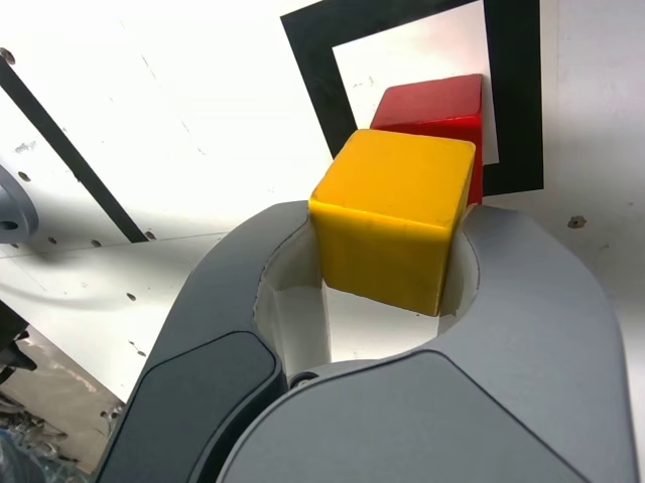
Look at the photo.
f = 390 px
The yellow cube at column 393, row 215: how wide in centimeters?

roughly 3.9 cm

distance from camera to the red cube at column 435, row 110 in centimeters?

roughly 14.4 cm

Compute the norm of the vector from the yellow cube at column 393, row 215 to the straight black strip at column 71, row 155. (Unit: centimeters)

roughly 25.4 cm

